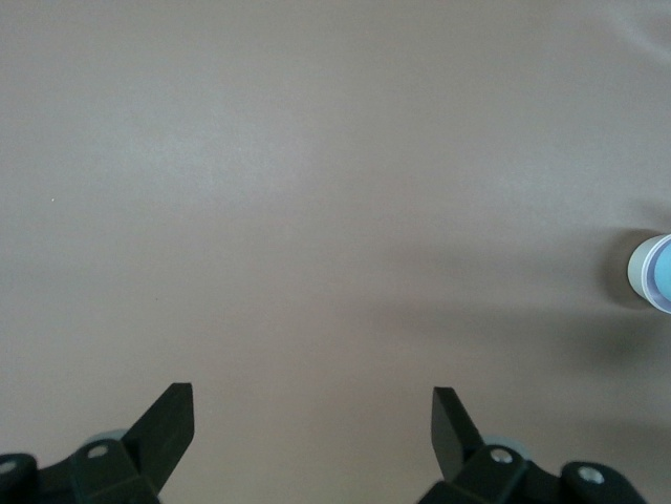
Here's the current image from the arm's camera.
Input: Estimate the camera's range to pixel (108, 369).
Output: 613mm
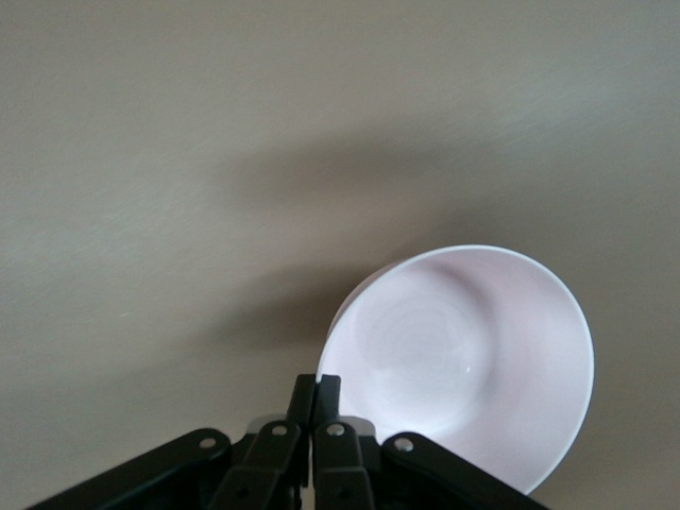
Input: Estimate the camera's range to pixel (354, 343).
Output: 203mm
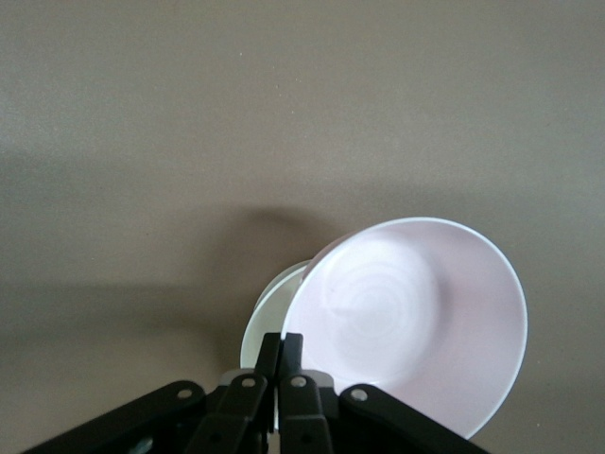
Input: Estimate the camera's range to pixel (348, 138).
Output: 239mm
